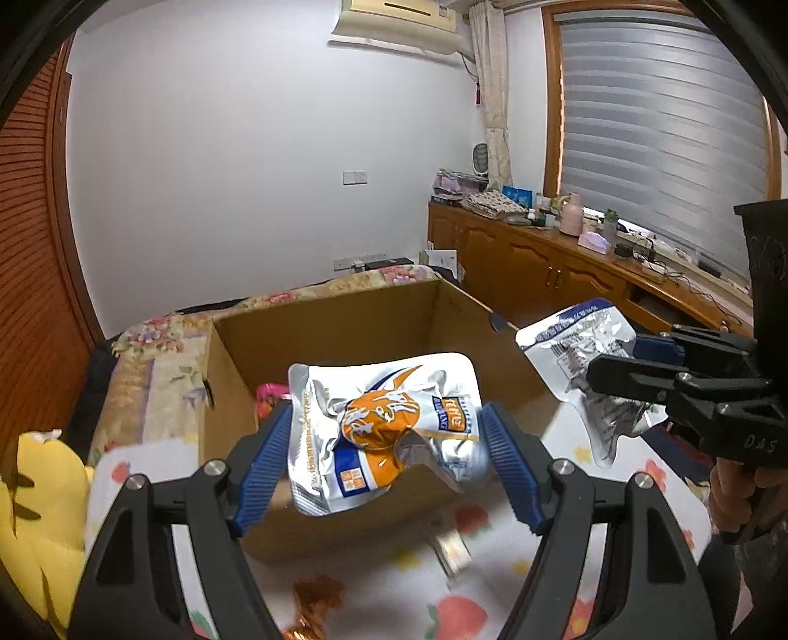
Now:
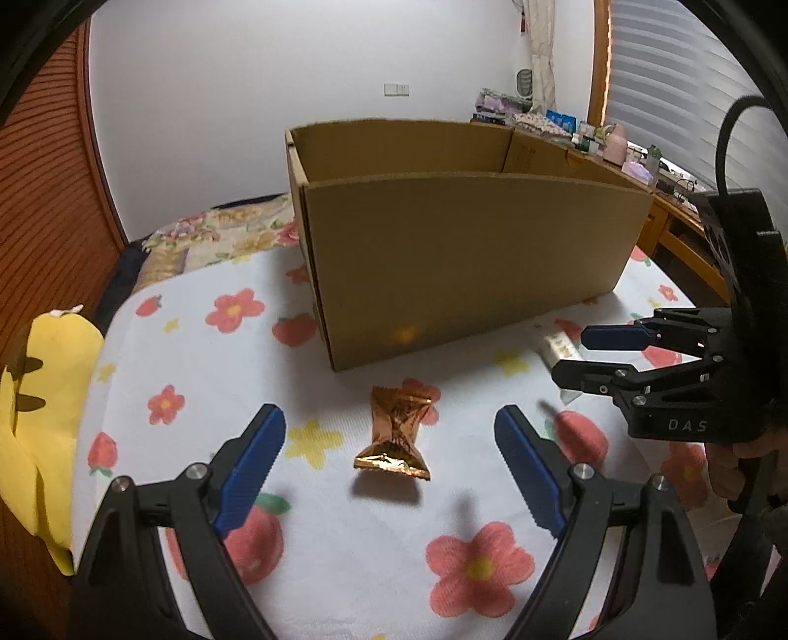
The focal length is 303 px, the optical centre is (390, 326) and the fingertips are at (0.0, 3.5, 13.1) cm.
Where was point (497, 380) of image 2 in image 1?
[393, 576]
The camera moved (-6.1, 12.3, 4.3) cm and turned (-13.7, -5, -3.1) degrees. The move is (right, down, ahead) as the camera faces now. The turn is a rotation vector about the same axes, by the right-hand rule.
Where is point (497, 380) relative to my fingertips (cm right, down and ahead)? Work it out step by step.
In image 1: (393, 576)
Lens distortion: too large to triangulate
Depth by eye ≈ 19.0 cm
Right of the camera ≈ 7.1 cm
Down from the camera ≈ 3.6 cm
From the fingertips = (right, down, depth) − fingertips = (7.1, 3.6, 19.0) − (0.0, 3.5, 13.1) = (7.1, 0.1, 5.9) cm
Is that point where the fingertips would close? no
